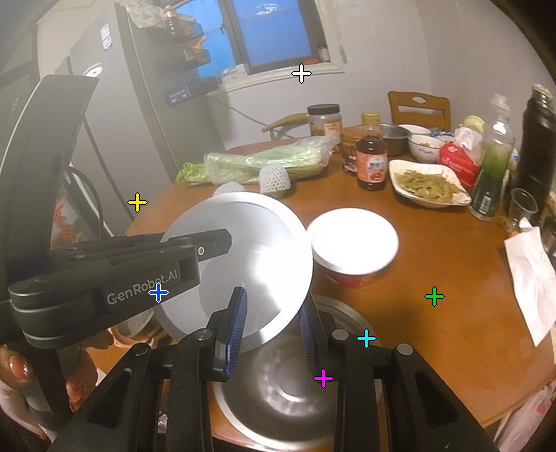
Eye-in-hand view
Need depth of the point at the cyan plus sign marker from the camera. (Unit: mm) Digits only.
154

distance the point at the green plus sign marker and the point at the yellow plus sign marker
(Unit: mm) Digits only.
1373

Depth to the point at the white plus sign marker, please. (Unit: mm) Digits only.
1040

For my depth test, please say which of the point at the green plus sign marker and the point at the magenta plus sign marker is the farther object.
point at the green plus sign marker

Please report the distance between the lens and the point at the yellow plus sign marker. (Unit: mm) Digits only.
1086

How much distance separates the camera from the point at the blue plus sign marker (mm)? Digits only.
69

